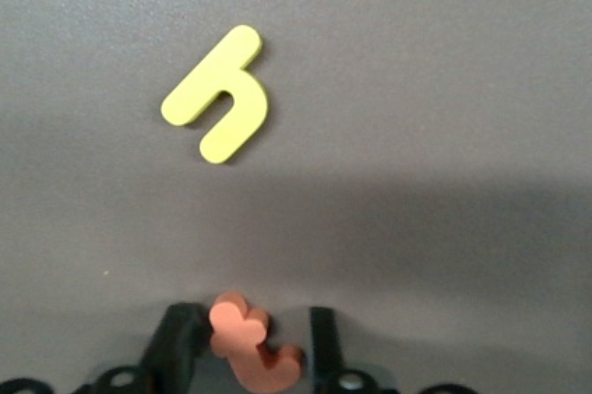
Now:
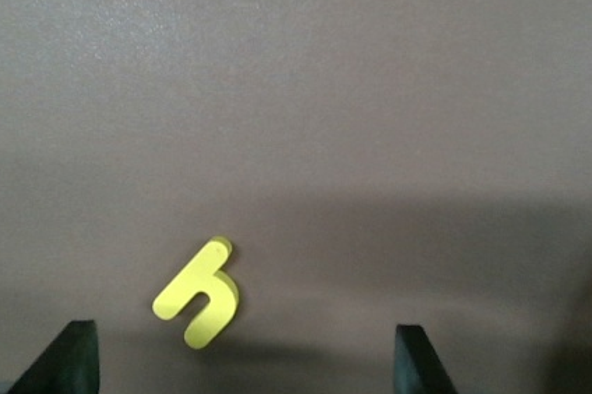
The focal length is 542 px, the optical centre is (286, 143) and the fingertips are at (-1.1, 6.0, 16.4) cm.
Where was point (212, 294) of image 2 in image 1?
[237, 95]
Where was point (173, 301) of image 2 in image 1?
[188, 101]
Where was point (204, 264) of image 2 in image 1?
[229, 55]
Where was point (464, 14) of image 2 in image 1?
out of view
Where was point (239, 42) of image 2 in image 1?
out of view
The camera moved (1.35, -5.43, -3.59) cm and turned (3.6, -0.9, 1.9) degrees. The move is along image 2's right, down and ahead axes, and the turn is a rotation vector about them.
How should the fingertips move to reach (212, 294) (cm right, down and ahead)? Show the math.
Match in image 1: (237, 95)
Lens distortion: small
With the camera's turn undone = (237, 95) rotated by (-3.6, 0.9, -1.9) degrees = (245, 131)
Parallax in y = 131 - 294 = -163 px
Pixels from centre = 131 - 143 = -12 px
Depth = (focal length * move down - pixels from centre * move ahead) / parallax = (542 * (-5.43) - (-12) * (-3.59)) / (-163) = (-2943.06 - 43.08) / (-163) = -2986.14 / (-163) = 18.3 cm
Right of the camera = (x - centre x) * depth / focal length = (212 - 286) * 18.3 / 542 = -2.5 cm
Down from the camera = (y - centre y) * depth / focal length = (294 - 143) * 18.3 / 542 = 5.1 cm
Offset = (right, down, depth) - fingertips = (-2.5, 5.1, 18.3) - (-1.1, 6.0, 16.4) = (-1.4, -0.9, 1.9) cm
If I closed now, would that point be between the fingertips? no
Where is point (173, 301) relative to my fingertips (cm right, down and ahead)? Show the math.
Match in image 1: (188, 101)
Lens distortion: small
With the camera's turn undone = (188, 101) rotated by (-3.6, 0.9, -1.9) degrees = (196, 138)
Parallax in y = 138 - 301 = -163 px
Pixels from centre = 138 - 143 = -5 px
Depth = (focal length * move down - pixels from centre * move ahead) / parallax = (542 * (-5.43) - (-5) * (-3.59)) / (-163) = (-2943.06 - 17.95) / (-163) = -2961.01 / (-163) = 18.2 cm
Right of the camera = (x - centre x) * depth / focal length = (173 - 286) * 18.2 / 542 = -3.8 cm
Down from the camera = (y - centre y) * depth / focal length = (301 - 143) * 18.2 / 542 = 5.3 cm
Offset = (right, down, depth) - fingertips = (-3.8, 5.3, 18.2) - (-1.1, 6.0, 16.4) = (-2.7, -0.7, 1.8) cm
If I closed now, would that point be between the fingertips? no
